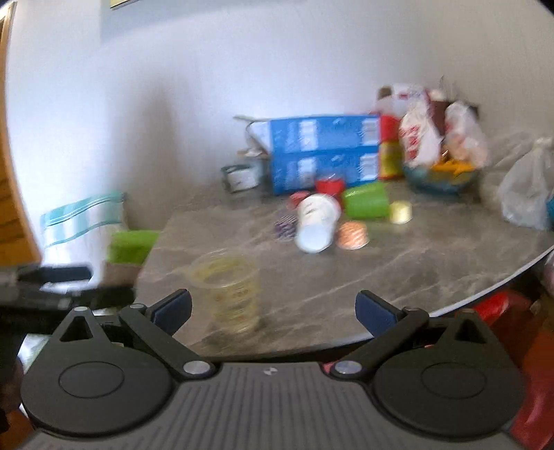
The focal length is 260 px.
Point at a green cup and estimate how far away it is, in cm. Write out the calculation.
Location: (366, 200)
Edge pixels: (362, 184), (369, 218)
Size in the image = sqrt((369 - 362)^2 + (218 - 184)^2) = 35 px
True size: about 6.7 cm
Distance = focal length * true size / size in the image = 260 * 6.7 / 35 = 49.8 cm
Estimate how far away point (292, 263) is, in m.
0.384
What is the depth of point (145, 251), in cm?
58.1
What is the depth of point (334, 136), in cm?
64.1
